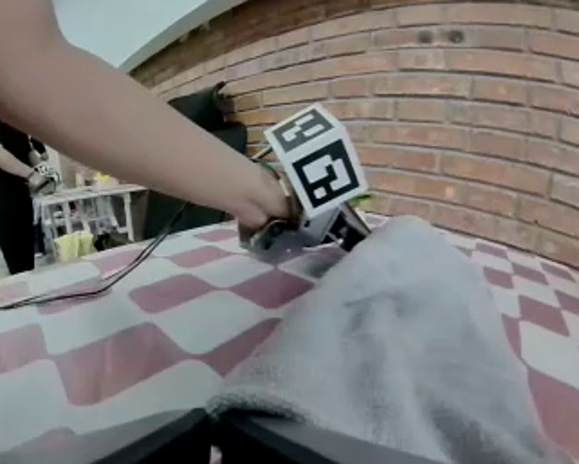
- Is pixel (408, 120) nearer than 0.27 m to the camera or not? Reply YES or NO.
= NO
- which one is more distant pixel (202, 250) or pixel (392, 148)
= pixel (392, 148)
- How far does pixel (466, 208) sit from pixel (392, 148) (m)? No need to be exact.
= 0.23
